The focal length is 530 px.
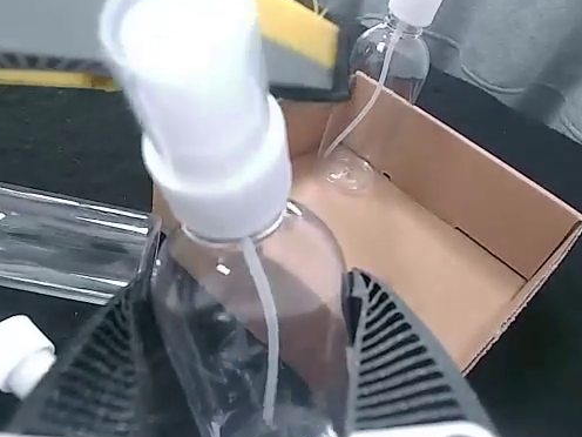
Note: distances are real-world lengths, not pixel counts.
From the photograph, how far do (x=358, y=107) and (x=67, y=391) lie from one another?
0.230 m

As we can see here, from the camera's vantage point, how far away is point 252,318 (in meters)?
0.105

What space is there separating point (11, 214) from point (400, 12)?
0.196m

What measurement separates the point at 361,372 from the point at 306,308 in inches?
0.70

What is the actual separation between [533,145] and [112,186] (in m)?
0.313

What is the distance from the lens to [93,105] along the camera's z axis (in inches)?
13.22

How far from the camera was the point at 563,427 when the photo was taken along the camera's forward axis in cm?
24.4

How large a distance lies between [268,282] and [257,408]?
34mm

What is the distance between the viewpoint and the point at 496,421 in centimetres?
23.8

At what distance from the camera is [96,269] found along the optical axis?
0.702 ft

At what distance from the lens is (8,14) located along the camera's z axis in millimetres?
71

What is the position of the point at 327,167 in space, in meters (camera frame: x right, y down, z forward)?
(0.023, -0.032, 0.330)

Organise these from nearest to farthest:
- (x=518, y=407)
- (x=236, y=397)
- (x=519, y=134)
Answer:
1. (x=236, y=397)
2. (x=518, y=407)
3. (x=519, y=134)

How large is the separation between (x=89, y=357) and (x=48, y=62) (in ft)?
0.162

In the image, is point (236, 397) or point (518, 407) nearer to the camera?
point (236, 397)

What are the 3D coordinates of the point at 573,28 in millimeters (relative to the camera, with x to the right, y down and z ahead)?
(311, -210, 591)

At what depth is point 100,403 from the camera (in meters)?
0.087

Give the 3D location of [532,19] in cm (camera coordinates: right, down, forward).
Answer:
(26.4, -21.8, 58.5)

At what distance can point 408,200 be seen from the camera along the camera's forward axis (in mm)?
335

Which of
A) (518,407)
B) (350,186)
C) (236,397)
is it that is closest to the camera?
(236,397)

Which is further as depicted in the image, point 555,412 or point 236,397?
point 555,412

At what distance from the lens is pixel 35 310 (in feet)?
0.728
